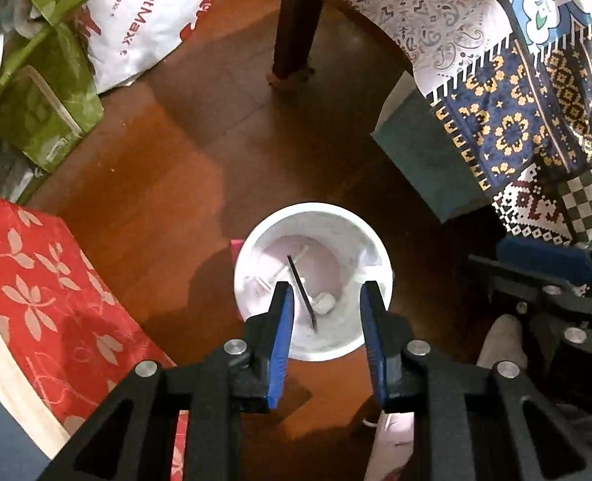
**Question:** Which of the teal box at [425, 156] or the dark wooden table leg at [296, 14] is the shorter distance from the camera? Use a full sentence.
**Answer:** For the teal box at [425, 156] versus the dark wooden table leg at [296, 14], closer to the camera is the dark wooden table leg.

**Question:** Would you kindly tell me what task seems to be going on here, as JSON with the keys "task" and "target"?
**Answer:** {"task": "reaching toward a container or dropping something into it", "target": "round white bin"}

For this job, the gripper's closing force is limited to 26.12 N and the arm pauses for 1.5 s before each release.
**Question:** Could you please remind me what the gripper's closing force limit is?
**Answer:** 26.12 N

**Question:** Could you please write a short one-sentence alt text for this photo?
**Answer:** A two-fingered gripper hovers over a round white bin on a brown wooden floor, with patterned fabrics nearby.

**Question:** Tell me the distance between the camera and the spot at [531, 87]. In inches, please. Use a full sentence.
**Answer:** Looking through the camera, the spot at [531, 87] is about 7 inches away.

**Question:** Which of these two is further from the camera: the brown wooden floor at [211, 136], the patchwork patterned tablecloth at [547, 87]? Use a full sentence.
**Answer:** Of the brown wooden floor at [211, 136] and the patchwork patterned tablecloth at [547, 87], the more distant from the viewpoint is the brown wooden floor.

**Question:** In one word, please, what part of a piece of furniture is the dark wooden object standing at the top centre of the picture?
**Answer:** Leg

